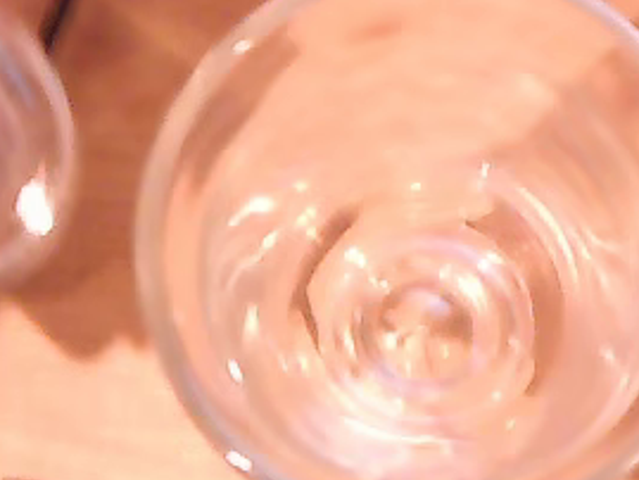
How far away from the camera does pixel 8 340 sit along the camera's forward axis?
0.301 m

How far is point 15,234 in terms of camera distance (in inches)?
8.62

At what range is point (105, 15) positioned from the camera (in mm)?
306

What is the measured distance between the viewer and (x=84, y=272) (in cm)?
30.0

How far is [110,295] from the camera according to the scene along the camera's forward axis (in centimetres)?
29.8

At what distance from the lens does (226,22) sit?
300 mm
